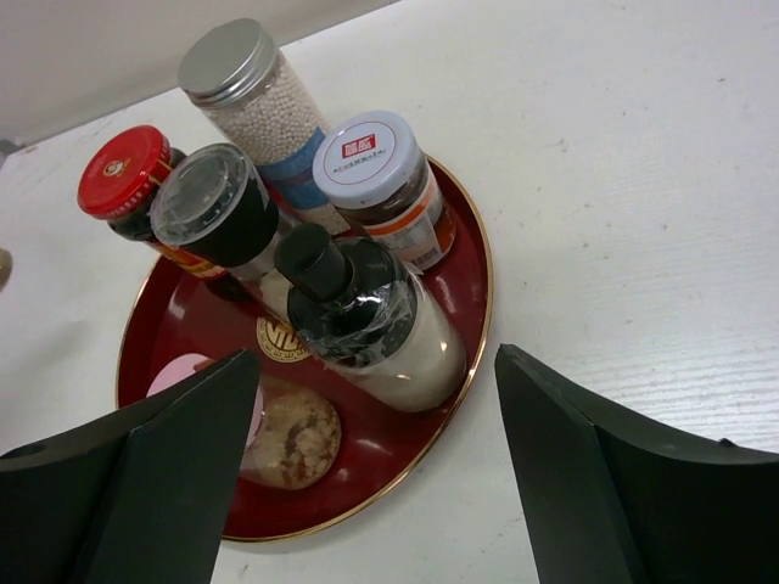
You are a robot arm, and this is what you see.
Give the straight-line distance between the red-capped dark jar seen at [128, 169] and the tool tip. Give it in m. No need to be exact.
About 0.22 meters
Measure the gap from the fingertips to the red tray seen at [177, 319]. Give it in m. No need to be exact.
About 0.31 meters
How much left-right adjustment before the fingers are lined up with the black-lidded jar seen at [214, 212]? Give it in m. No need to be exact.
Left 0.08 meters
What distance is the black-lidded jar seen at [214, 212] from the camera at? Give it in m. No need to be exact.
About 0.23 meters
